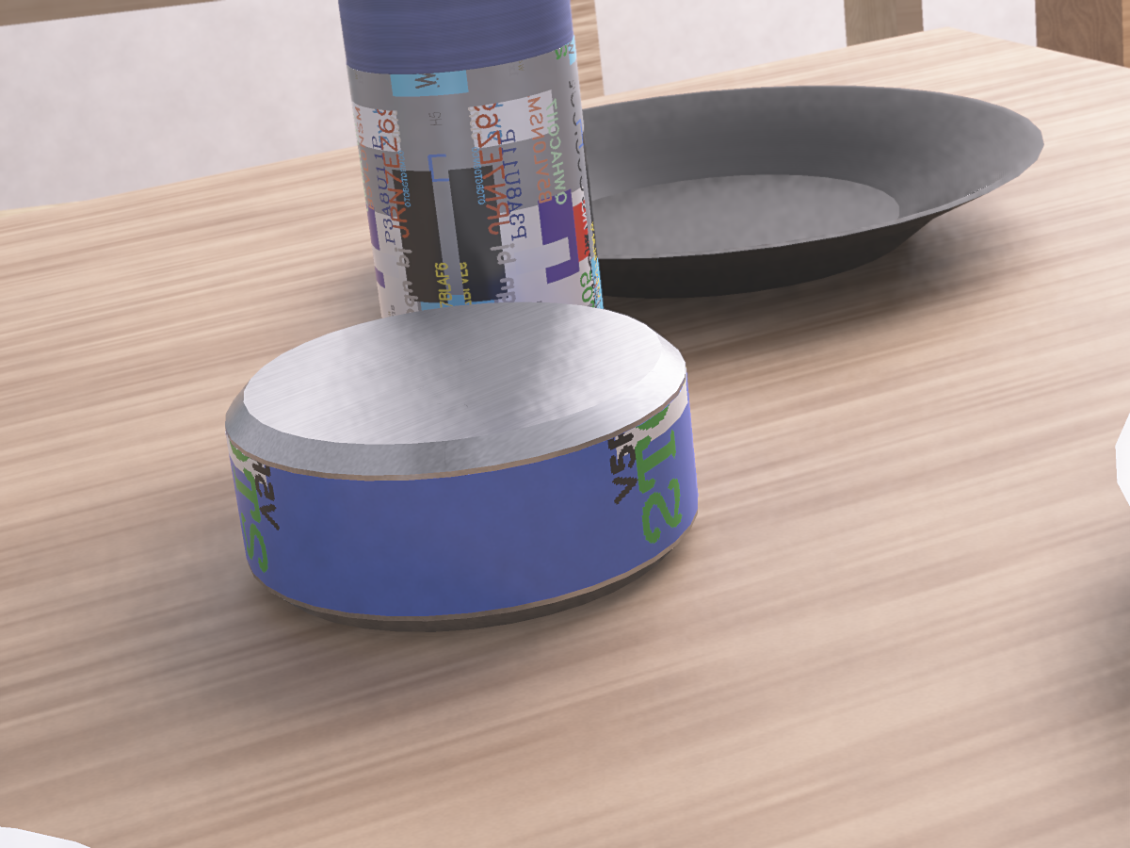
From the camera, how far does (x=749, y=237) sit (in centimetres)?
60.0

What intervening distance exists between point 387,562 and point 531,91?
12.1cm

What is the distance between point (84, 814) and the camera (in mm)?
356

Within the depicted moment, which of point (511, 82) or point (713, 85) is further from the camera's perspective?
point (713, 85)

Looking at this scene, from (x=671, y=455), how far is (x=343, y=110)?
8.891 ft

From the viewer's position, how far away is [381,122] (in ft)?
1.564

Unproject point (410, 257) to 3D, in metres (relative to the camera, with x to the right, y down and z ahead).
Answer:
(-0.032, -0.034, 0.484)

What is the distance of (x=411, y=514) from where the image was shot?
1.288ft

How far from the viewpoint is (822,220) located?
60.8 cm

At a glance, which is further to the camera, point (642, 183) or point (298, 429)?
point (642, 183)

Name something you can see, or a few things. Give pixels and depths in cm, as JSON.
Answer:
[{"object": "plate", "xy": [783, 181], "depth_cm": 64.9}]

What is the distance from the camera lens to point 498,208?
1.564ft

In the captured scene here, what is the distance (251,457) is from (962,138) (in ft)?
0.934

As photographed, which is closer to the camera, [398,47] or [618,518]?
[618,518]

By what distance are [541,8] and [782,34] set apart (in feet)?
8.701

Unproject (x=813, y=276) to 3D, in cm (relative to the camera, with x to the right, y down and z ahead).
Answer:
(6.0, -3.6, 56.9)

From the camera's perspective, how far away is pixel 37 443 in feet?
1.708

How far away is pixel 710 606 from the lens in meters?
0.402
